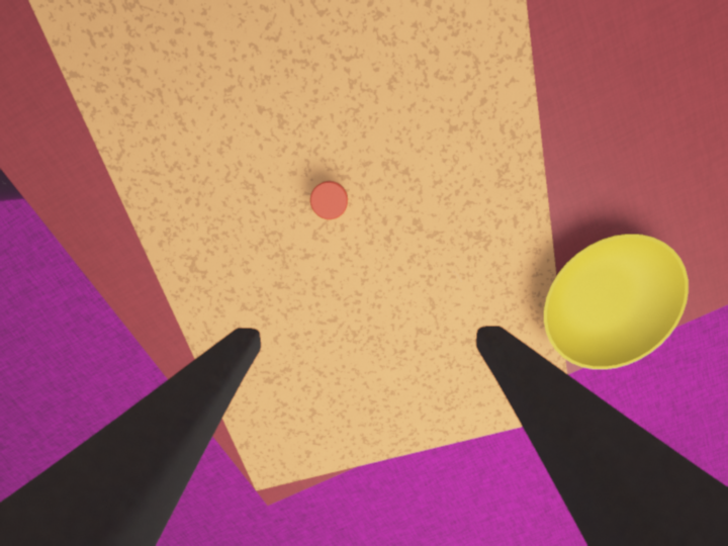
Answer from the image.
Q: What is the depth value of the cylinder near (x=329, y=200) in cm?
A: 31.6
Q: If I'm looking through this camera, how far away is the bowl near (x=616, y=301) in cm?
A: 37.3
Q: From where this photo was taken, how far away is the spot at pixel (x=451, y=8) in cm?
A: 29.5
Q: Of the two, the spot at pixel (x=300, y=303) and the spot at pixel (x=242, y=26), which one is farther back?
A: spot at pixel (x=300, y=303)
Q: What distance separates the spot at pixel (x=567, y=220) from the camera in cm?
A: 35.1
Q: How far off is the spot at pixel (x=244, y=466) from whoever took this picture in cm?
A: 42.5
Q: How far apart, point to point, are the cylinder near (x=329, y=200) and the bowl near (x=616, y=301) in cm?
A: 32.0
